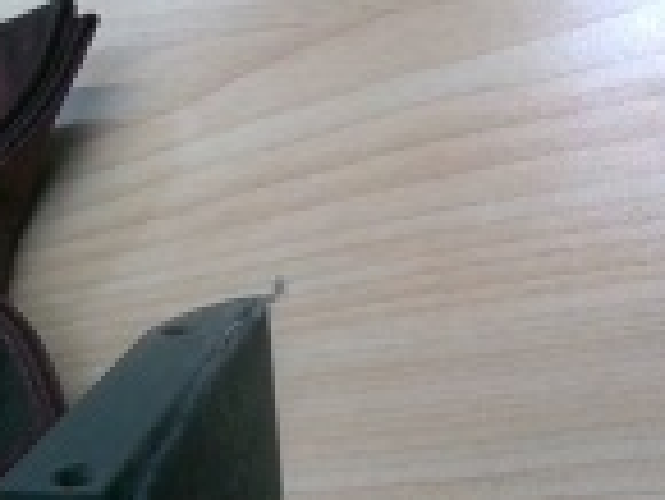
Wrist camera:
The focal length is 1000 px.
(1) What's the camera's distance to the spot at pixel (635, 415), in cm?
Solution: Approx. 13.4 centimetres.
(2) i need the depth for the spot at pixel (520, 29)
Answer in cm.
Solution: Approx. 20.0 centimetres.
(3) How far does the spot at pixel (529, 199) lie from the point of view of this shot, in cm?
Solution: Approx. 16.8 centimetres.
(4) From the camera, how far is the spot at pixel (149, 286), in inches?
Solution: Approx. 7.2 inches.
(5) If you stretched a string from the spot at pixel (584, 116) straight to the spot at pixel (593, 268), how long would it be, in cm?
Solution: Approx. 3.6 centimetres.
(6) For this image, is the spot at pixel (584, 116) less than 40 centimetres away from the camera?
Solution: Yes.
